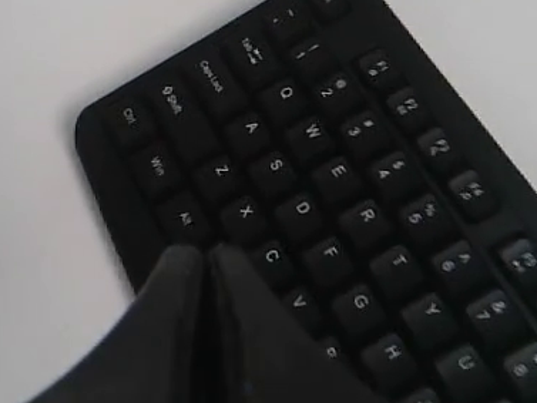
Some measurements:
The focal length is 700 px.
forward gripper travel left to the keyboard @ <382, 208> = 13 centimetres
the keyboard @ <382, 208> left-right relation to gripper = right
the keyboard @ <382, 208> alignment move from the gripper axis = right 7 centimetres, then down 4 centimetres
